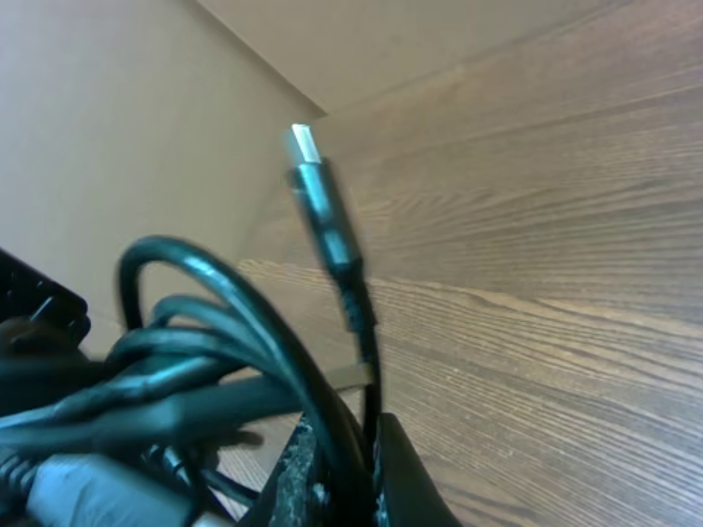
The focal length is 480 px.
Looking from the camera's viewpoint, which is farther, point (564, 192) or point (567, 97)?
point (567, 97)

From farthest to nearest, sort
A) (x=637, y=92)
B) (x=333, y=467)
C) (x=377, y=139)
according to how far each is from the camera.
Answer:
1. (x=377, y=139)
2. (x=637, y=92)
3. (x=333, y=467)

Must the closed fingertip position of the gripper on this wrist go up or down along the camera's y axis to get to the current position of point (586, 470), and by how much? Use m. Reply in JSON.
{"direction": "down", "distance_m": 0.110}

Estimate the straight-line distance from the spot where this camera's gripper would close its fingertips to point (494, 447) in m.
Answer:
0.332

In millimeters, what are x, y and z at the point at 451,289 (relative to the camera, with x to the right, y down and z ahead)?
(109, 28, 511)

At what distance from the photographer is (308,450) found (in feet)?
0.246

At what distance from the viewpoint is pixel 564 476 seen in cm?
33.4

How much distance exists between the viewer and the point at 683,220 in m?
0.356

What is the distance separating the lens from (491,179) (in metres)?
0.549

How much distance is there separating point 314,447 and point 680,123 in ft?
1.503

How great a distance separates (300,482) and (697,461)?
0.318 m

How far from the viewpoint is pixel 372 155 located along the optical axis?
0.806 metres

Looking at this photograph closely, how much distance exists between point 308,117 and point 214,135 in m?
0.231

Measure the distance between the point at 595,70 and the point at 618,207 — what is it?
7.55 inches

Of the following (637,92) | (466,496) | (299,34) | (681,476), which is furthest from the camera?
(299,34)

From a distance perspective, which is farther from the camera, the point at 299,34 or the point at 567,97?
the point at 299,34

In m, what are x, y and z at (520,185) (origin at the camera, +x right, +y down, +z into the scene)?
(0.183, -0.085, 0.507)

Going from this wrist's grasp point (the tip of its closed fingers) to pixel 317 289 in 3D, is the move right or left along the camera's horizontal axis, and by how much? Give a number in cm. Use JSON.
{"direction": "left", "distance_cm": 5.5}

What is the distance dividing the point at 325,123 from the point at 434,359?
713mm

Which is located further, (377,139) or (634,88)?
(377,139)

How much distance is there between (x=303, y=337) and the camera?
2.273 feet

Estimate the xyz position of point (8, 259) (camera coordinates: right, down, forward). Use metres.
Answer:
(-0.133, -0.001, 0.188)

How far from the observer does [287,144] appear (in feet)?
3.661

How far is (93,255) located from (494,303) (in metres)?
0.789

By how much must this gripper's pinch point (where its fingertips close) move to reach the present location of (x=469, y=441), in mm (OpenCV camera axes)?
(98, 119, 311)

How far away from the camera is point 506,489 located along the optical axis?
36.1 cm

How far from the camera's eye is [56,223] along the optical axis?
2.937 ft
